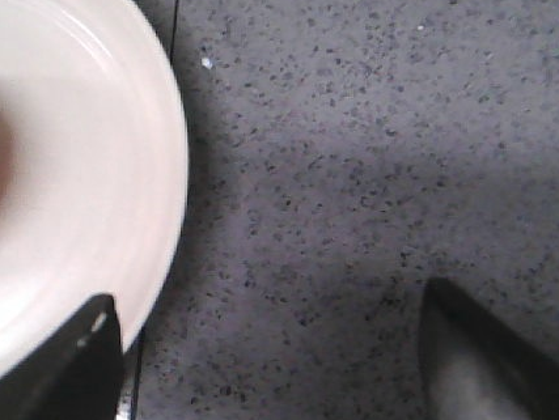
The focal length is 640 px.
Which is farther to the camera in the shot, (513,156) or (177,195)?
(513,156)

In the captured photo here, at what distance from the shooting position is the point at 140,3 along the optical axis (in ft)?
0.81

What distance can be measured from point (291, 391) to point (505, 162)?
0.369 ft

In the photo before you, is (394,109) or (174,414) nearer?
(174,414)

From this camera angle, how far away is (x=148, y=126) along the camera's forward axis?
0.23 meters

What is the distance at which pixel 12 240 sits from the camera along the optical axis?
0.753 ft

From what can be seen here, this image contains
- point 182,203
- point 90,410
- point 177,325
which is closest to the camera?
point 90,410

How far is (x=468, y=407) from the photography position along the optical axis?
96mm

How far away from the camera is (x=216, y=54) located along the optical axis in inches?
9.63

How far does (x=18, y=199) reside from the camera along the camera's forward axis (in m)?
0.23

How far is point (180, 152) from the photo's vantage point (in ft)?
0.69

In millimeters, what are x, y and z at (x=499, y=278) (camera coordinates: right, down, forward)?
(77, 23, 231)

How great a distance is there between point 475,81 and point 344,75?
0.05m

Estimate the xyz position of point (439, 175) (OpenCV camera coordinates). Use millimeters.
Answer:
(58, -13, 237)

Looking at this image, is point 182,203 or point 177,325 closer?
point 182,203

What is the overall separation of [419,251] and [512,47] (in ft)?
0.29

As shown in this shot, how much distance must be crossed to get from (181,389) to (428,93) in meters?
0.14

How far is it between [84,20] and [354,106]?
0.11 metres

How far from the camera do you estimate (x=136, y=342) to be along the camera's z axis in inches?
8.85

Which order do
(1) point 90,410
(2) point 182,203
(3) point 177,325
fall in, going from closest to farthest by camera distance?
(1) point 90,410 < (2) point 182,203 < (3) point 177,325

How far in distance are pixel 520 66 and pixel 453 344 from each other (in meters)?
0.18

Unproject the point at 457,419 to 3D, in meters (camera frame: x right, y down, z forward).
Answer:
(0.027, 0.031, 0.100)

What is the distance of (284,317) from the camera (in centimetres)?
22.7
